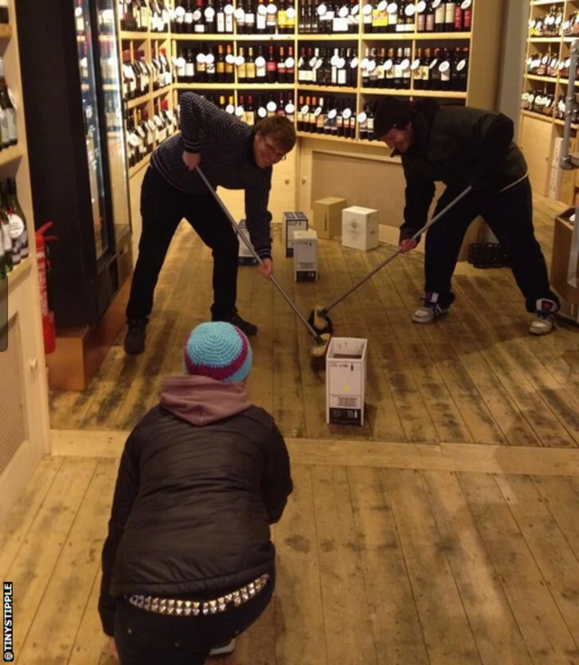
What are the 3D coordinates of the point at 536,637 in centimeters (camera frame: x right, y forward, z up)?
(70, 231, -87)

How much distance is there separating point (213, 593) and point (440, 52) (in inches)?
220

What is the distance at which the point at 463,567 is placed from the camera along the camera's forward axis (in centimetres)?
263

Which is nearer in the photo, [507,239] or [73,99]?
[73,99]

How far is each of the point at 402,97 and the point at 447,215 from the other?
2.08 m

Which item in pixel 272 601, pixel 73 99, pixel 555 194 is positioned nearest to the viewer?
pixel 272 601

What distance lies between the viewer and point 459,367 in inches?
171

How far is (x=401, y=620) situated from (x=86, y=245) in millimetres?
2315

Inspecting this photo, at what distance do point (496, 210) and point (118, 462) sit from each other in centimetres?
267

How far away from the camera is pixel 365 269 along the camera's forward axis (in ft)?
20.7

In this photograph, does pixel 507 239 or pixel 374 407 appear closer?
pixel 374 407

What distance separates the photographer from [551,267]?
565cm

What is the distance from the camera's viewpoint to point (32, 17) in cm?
347

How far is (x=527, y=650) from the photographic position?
2.26m

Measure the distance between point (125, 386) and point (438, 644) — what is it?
2237 millimetres

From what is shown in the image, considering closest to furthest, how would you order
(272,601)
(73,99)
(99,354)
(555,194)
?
(272,601), (73,99), (99,354), (555,194)

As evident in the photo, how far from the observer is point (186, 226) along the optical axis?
308 inches

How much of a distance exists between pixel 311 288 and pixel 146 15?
2.51 meters

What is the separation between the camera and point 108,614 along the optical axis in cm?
195

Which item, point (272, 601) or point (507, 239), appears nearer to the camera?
point (272, 601)

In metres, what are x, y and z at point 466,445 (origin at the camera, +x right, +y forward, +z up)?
(0.76, 3.46, -0.48)

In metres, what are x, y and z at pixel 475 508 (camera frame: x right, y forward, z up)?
(0.68, 2.97, -0.65)

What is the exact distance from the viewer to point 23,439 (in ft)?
10.2
